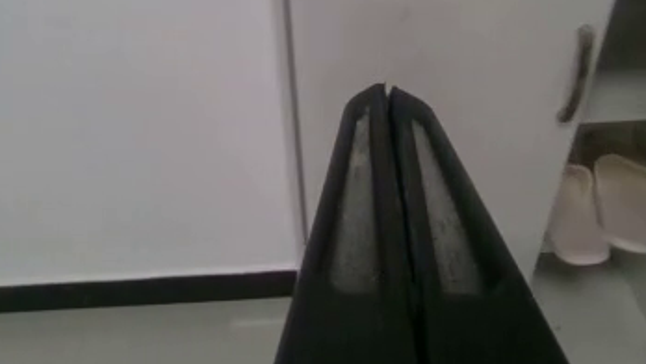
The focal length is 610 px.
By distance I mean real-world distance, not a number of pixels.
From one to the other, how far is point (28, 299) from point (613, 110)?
946mm

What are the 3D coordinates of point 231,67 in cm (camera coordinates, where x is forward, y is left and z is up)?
(75.8, 11.4, 14.3)

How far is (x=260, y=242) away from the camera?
0.994m

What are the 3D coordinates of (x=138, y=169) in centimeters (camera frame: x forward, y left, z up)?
(87.4, 26.1, 1.8)

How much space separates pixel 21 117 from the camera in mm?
802

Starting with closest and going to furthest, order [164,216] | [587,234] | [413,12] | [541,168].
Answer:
[413,12], [541,168], [587,234], [164,216]

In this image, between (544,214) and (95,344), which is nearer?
(544,214)

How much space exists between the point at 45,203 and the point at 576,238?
734 millimetres

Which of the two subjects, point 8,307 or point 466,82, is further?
point 8,307

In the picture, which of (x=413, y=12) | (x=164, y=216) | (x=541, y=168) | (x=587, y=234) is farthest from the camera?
(x=164, y=216)

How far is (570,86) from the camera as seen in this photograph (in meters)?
0.466

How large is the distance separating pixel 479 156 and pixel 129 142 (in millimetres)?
516

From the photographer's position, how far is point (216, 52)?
742 mm

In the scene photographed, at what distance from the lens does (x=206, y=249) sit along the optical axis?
3.281 ft

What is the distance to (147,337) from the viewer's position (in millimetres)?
1040

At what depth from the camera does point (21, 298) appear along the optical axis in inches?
41.37

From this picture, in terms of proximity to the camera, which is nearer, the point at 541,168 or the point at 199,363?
the point at 541,168

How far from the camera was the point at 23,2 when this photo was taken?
691 millimetres

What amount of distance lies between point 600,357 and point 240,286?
562 millimetres

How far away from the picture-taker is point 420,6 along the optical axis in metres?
0.407

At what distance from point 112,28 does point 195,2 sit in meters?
0.108

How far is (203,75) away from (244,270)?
0.391 m

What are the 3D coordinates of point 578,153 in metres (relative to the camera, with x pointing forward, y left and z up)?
(0.817, -0.345, 0.039)
